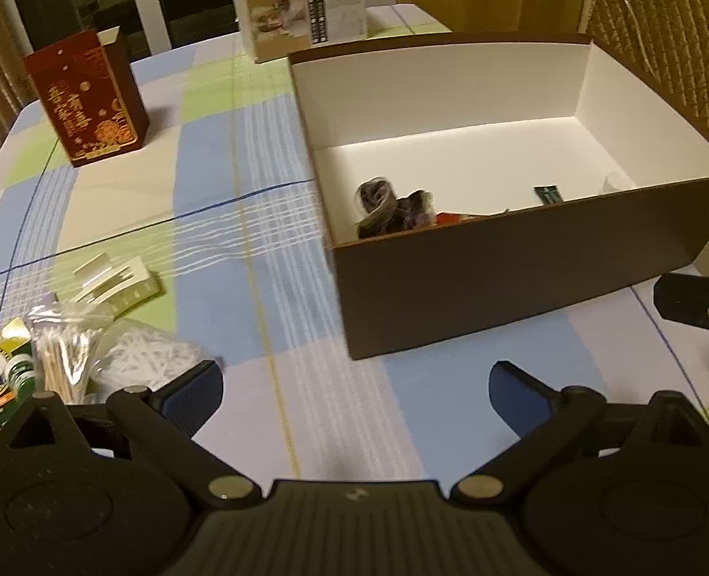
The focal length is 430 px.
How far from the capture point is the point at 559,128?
0.445 m

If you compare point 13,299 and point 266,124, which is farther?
point 266,124

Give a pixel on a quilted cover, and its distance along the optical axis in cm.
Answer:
[680,35], 51.8 cm

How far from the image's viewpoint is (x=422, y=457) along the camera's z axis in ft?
0.845

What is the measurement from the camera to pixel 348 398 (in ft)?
0.934

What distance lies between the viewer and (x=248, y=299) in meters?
0.337

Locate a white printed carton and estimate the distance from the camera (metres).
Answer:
(303,4), 0.522 metres

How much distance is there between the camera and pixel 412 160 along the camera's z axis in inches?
16.60

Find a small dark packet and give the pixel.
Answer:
[547, 195]

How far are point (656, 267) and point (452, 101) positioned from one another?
26.9cm

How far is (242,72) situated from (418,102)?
30.9cm

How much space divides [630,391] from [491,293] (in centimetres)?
14.1

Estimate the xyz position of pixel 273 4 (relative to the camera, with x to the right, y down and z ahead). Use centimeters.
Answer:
(-11.8, -40.3, 50.5)

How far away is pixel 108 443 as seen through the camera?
0.086 meters

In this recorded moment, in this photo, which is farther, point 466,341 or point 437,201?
point 437,201

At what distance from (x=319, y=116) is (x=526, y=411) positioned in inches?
14.75

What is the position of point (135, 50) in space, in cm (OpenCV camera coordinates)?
(-101.4, -107.3, 154.4)

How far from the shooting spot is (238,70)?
1.871 ft

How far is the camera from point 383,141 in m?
0.442

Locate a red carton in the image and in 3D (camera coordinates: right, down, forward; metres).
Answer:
(87, 98), at (-0.316, -0.217, 0.392)

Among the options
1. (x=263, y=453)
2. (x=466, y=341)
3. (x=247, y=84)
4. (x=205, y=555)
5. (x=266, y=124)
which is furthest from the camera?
(x=247, y=84)
